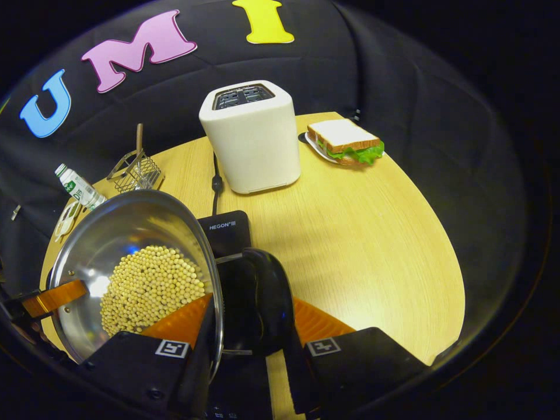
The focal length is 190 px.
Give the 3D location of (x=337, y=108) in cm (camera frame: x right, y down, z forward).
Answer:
(26.9, -48.8, 67.4)

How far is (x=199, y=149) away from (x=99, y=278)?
42.3cm

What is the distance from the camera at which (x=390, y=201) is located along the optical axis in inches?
10.49

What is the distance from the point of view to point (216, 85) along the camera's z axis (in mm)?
467

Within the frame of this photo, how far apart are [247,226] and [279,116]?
0.155 metres

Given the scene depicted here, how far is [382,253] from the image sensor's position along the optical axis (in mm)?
219

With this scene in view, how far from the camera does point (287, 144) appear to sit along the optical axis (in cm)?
24.2

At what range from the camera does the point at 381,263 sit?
21.1cm

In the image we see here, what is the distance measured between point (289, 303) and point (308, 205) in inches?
7.89

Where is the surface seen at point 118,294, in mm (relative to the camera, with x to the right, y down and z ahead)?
(-203, 127, 151)

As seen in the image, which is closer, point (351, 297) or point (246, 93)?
point (351, 297)

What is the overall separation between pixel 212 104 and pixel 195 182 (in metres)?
0.195

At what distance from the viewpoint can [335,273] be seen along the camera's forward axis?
0.699 feet

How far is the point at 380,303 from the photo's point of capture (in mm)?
178

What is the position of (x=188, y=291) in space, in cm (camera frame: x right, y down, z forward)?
(-8.9, 9.5, 15.8)

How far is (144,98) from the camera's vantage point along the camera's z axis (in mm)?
395

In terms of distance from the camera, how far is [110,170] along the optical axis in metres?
0.537

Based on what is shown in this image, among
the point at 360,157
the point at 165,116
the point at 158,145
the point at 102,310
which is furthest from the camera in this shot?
the point at 158,145

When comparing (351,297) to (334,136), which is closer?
(351,297)

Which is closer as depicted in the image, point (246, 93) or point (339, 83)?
point (246, 93)

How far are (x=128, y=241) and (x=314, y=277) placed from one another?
249 mm

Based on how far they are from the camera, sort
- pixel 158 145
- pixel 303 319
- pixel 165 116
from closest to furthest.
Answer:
1. pixel 303 319
2. pixel 165 116
3. pixel 158 145

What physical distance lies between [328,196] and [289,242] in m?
0.106
